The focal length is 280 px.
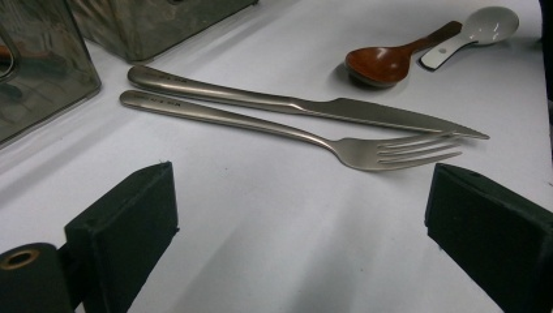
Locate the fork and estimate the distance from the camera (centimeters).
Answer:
[261, 124], 16.6 centimeters

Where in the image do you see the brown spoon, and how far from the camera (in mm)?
[381,63], 212 mm

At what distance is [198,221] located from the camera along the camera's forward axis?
0.430 ft

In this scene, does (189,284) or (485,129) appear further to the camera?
(485,129)

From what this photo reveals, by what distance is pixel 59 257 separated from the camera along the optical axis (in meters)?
0.06

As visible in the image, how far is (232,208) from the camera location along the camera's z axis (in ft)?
0.45

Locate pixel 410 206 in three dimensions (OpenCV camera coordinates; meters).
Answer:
(0.070, 0.026, 0.149)

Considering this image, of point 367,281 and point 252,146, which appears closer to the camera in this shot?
point 367,281

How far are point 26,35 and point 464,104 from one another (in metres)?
0.27

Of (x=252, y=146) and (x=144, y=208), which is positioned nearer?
(x=144, y=208)

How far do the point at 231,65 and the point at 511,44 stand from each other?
0.28 m

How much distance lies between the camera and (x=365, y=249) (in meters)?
0.13

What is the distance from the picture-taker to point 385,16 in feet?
0.95

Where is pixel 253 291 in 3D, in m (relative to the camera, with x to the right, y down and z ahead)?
(-0.009, 0.055, 0.115)

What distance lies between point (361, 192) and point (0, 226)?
0.543 feet

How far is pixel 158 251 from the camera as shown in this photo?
0.08m

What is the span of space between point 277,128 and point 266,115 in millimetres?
16

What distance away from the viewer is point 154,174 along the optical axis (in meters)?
0.08

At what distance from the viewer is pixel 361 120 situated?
0.18 metres
